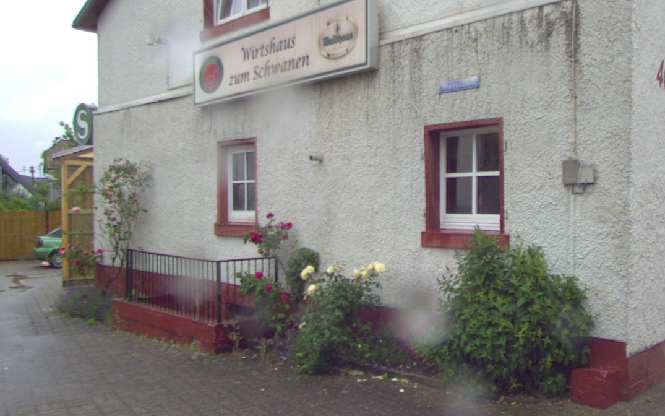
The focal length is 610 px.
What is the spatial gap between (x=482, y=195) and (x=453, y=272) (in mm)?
780

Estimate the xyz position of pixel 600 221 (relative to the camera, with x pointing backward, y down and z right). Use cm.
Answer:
(-498, 11, 219)

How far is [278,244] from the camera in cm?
796

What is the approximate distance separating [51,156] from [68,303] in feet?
18.2

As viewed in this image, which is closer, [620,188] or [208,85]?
[620,188]

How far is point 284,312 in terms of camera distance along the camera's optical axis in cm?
700

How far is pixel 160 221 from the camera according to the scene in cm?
1017

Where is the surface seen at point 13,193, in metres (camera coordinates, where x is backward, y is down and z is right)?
(-38.64, -0.87, -19.82)

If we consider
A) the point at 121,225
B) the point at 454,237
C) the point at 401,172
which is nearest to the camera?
the point at 454,237

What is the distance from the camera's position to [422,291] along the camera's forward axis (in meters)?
6.27

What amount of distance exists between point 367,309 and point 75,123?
8.43 meters

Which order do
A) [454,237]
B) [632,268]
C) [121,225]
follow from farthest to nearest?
[121,225] > [454,237] > [632,268]

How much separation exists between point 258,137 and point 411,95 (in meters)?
2.64

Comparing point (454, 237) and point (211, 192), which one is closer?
point (454, 237)

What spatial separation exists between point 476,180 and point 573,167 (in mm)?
1071

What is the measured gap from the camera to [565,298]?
5.07m

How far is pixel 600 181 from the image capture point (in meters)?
4.98

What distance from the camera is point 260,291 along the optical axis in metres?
7.10

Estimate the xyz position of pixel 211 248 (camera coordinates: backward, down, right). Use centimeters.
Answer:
(-916, 58, -180)

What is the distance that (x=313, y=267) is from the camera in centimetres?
666

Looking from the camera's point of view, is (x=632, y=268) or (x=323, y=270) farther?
(x=323, y=270)

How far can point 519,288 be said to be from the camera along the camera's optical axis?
4926 mm

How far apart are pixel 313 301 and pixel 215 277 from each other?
3.28m
